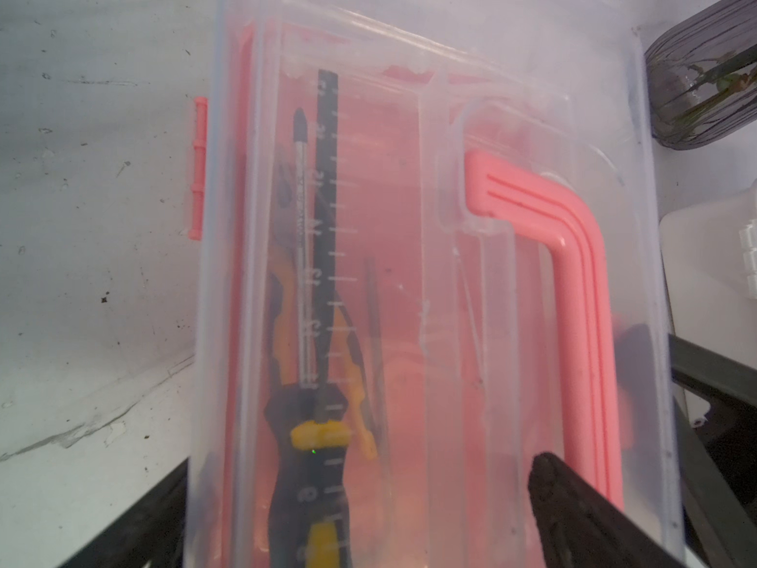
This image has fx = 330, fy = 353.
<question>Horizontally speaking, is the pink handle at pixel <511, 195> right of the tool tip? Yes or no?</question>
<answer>Yes.</answer>
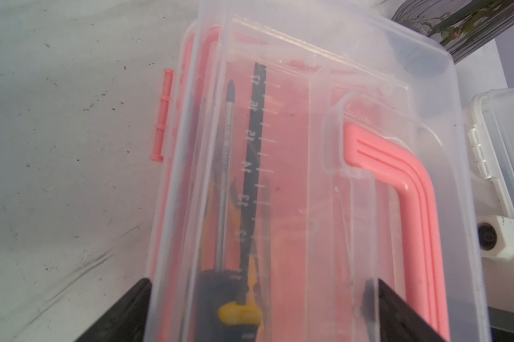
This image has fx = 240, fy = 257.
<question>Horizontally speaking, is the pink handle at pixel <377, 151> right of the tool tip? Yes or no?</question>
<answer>Yes.</answer>
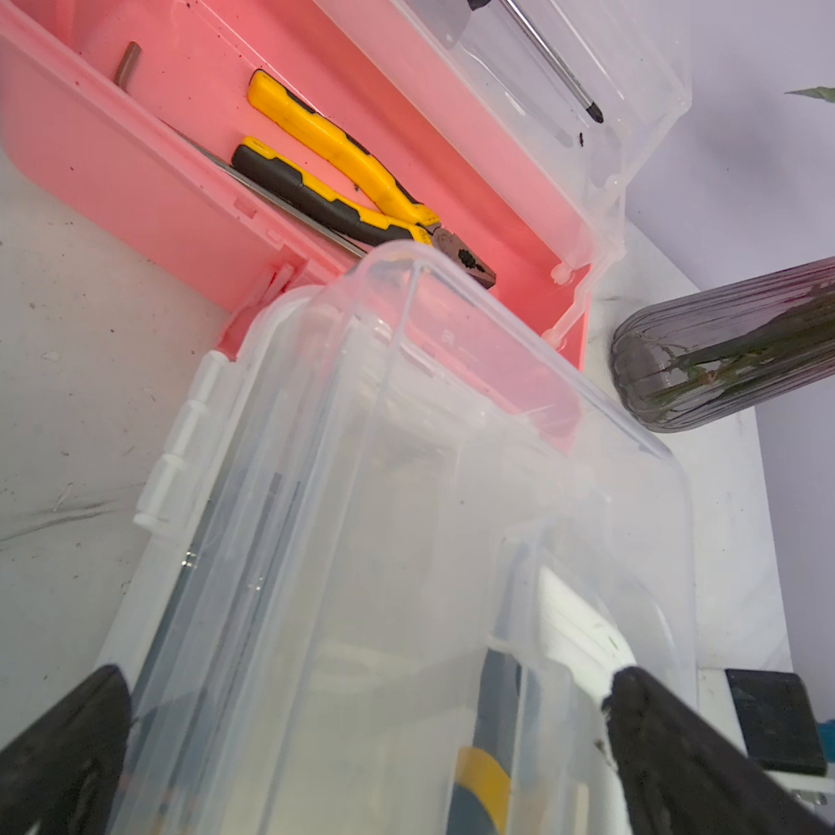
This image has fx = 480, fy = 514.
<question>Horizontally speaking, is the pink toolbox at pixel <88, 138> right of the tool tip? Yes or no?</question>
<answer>No.</answer>
